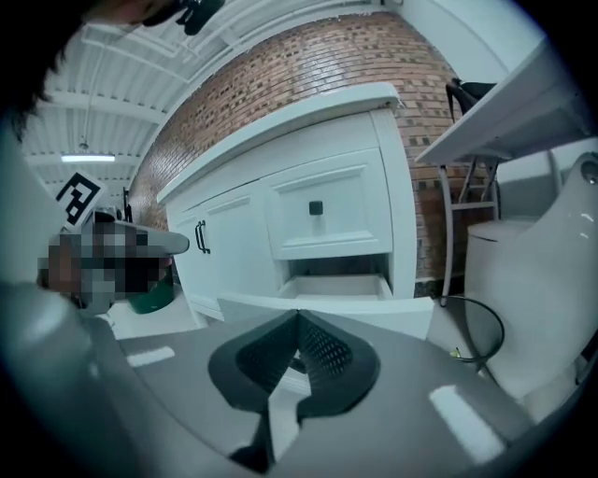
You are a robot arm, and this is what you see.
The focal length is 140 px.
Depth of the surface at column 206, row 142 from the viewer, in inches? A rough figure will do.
40

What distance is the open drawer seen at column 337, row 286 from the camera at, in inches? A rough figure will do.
14

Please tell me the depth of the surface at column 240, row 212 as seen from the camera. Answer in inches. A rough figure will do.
15

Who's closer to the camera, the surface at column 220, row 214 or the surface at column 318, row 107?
surface at column 318, row 107

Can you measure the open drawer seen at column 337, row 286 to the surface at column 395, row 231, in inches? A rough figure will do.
8

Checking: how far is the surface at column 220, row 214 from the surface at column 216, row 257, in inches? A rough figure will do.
6

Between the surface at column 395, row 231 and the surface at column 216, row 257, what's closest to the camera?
surface at column 395, row 231

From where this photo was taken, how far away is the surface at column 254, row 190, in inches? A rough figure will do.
14

